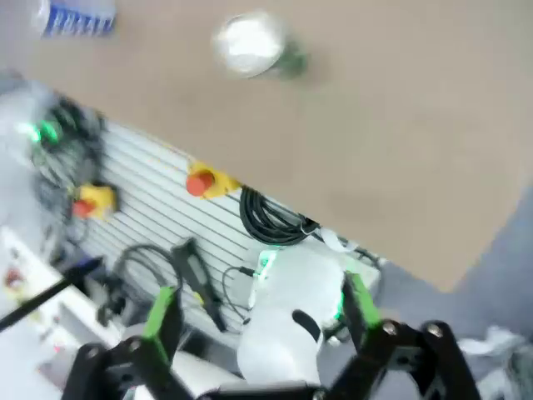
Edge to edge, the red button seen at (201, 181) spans 0.047 meters.
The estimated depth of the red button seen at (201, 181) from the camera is 0.467 meters.
